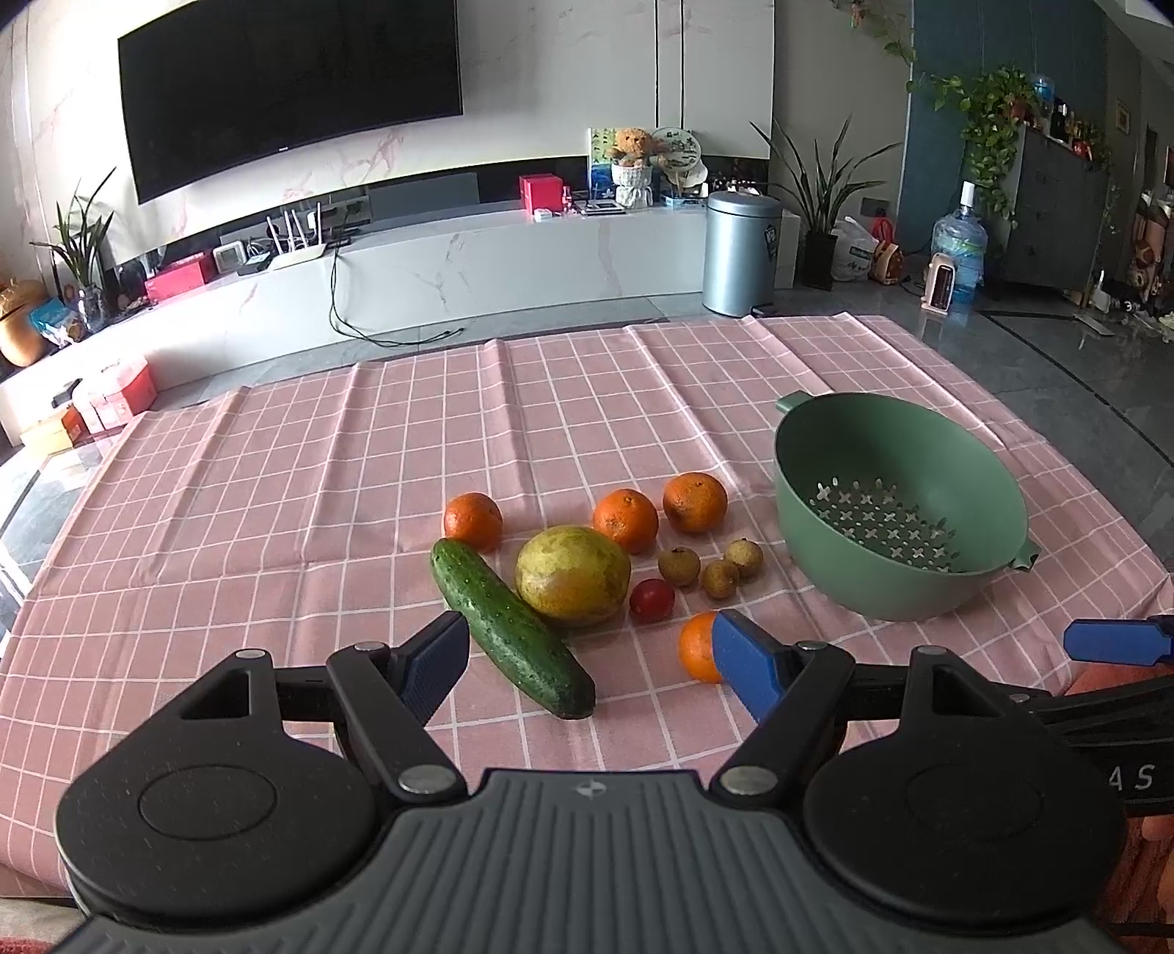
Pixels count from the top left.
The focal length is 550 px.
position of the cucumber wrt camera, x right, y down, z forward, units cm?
-4.2, 7.9, 28.9
